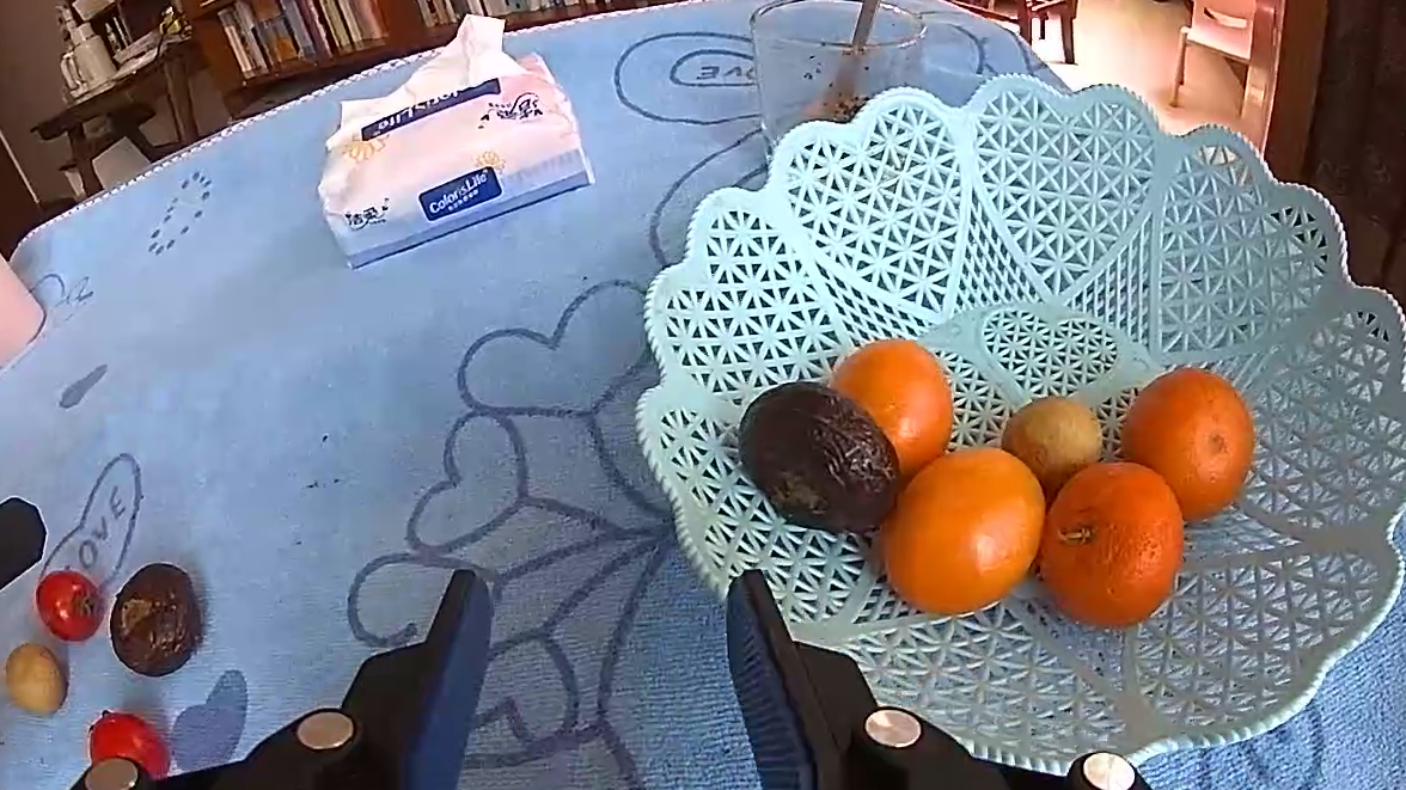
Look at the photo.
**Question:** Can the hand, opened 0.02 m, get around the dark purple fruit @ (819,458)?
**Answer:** no

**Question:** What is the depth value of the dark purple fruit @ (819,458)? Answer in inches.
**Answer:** The range from the camera to the dark purple fruit @ (819,458) is 6.2 in.

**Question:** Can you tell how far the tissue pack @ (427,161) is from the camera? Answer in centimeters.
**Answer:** The tissue pack @ (427,161) appears at a camera distance of 31.8 cm.

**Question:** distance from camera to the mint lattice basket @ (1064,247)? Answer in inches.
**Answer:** The estimated depth of the mint lattice basket @ (1064,247) from the camera is 8.3 in.

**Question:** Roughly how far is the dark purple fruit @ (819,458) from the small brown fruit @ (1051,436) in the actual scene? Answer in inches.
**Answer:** The distance separating the dark purple fruit @ (819,458) and the small brown fruit @ (1051,436) is roughly 2.5 in.

